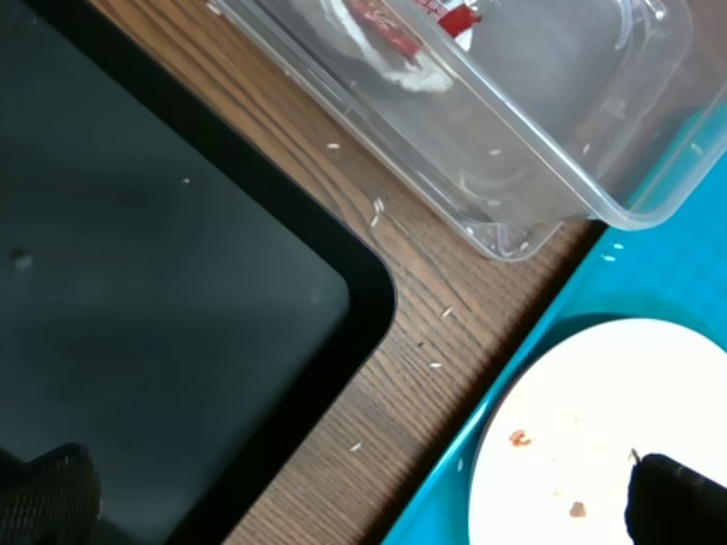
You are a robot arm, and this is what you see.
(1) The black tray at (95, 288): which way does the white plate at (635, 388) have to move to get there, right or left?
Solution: left
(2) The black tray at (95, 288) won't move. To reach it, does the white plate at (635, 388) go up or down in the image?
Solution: up
